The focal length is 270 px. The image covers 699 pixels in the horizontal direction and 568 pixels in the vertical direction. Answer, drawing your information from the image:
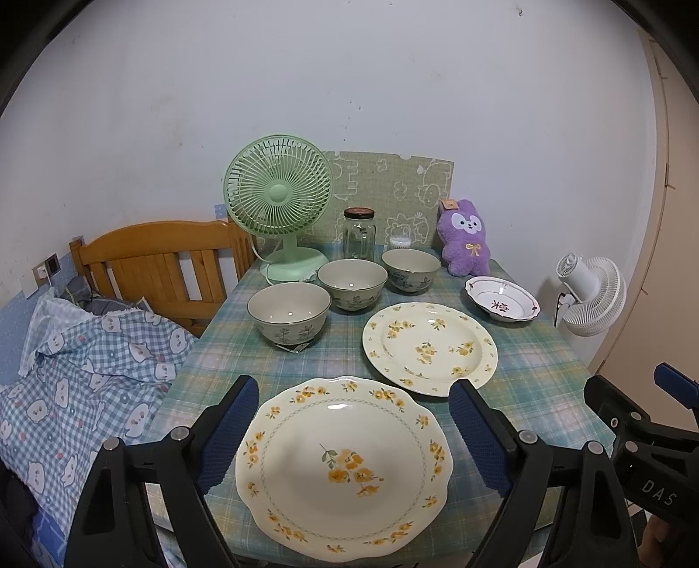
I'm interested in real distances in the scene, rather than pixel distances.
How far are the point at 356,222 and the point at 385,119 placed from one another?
303 millimetres

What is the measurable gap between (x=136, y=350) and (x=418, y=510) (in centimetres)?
86.6

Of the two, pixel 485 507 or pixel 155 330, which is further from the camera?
pixel 155 330

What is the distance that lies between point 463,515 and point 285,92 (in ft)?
2.922

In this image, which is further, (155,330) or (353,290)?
(155,330)

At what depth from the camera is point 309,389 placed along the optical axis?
0.307 m

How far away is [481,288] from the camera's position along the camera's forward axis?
56.2 centimetres

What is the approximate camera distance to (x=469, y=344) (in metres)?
0.399

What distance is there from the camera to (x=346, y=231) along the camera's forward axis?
620 millimetres

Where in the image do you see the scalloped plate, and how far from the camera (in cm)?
[345, 468], 24.5 cm

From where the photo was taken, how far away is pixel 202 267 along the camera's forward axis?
2.530 feet

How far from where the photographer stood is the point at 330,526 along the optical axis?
183 millimetres

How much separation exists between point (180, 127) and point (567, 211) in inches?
50.59

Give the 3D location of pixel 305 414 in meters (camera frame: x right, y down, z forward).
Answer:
(-0.055, 0.128, 0.294)

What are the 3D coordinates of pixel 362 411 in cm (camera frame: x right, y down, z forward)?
(1.2, 12.6, 30.1)

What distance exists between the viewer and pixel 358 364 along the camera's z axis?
1.274 ft

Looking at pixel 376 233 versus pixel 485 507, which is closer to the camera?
pixel 485 507

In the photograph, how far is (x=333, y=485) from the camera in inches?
8.96
